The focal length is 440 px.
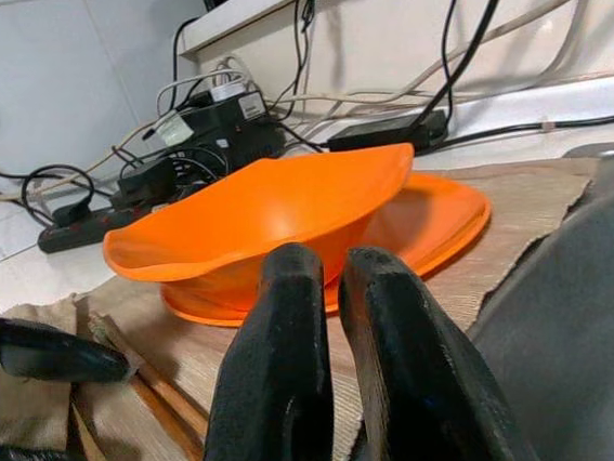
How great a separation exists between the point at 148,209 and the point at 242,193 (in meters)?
0.23

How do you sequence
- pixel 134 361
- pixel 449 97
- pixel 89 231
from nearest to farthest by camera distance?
pixel 134 361 < pixel 449 97 < pixel 89 231

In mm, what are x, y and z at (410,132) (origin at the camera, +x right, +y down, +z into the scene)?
(108, -102, 454)

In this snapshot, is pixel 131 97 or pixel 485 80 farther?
pixel 131 97

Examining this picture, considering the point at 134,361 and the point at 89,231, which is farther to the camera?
the point at 89,231

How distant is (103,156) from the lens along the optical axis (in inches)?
28.43

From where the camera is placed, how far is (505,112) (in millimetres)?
431

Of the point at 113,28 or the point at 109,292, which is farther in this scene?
the point at 113,28

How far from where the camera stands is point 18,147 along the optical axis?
0.65 metres

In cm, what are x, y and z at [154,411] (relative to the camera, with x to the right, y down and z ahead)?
(-7.0, 8.3, 19.6)

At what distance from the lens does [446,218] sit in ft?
0.87

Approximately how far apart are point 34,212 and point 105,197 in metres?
0.11

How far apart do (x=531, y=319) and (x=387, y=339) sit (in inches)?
7.69

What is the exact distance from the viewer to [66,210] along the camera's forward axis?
595mm

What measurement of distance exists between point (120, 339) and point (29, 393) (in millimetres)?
54

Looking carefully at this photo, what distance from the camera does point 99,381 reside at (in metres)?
0.20

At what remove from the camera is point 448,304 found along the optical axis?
20.3cm

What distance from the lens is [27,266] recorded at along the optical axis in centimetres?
56.2

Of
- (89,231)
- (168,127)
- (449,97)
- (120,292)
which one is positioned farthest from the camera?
(168,127)

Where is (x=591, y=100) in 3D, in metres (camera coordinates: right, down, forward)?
(0.246, -0.113, 0.378)

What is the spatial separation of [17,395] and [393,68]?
46.7 cm

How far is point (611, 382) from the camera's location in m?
0.29

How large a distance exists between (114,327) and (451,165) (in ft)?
1.03
